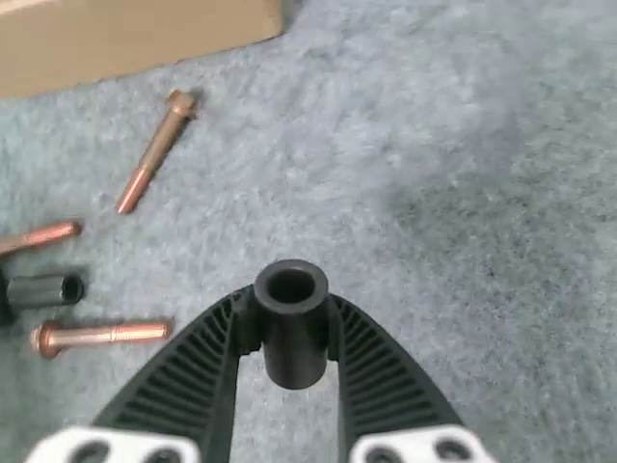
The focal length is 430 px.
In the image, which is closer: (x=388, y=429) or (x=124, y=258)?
(x=388, y=429)

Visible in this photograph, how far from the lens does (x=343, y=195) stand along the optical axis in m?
0.230

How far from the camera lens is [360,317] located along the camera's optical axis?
11.6 centimetres

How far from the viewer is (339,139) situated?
23.5 cm

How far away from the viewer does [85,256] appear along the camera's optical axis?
250 mm

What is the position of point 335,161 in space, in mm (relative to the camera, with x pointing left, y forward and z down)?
(-10, 234, -38)

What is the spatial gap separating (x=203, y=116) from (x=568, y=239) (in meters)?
0.203

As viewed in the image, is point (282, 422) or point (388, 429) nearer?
point (388, 429)

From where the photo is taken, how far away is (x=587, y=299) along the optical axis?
7.98 inches

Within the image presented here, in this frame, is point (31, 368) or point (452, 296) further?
point (31, 368)

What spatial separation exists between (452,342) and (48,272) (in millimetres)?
226

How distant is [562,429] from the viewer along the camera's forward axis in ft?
0.641

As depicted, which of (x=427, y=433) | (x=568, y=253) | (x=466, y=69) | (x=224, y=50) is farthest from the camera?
(x=224, y=50)

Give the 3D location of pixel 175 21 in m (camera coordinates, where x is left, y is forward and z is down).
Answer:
(0.073, 0.224, -0.108)

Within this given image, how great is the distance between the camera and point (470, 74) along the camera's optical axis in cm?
22.9

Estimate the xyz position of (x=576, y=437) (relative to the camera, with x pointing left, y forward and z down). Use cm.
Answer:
(-11.5, 19.4, 9.2)

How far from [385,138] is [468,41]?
67mm

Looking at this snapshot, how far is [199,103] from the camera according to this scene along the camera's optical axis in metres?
0.253

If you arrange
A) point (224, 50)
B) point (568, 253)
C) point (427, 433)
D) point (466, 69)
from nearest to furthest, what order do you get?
1. point (427, 433)
2. point (568, 253)
3. point (466, 69)
4. point (224, 50)

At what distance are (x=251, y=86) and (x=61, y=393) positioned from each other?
200mm

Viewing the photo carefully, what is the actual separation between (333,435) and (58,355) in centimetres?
15.8

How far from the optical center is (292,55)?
0.248 meters
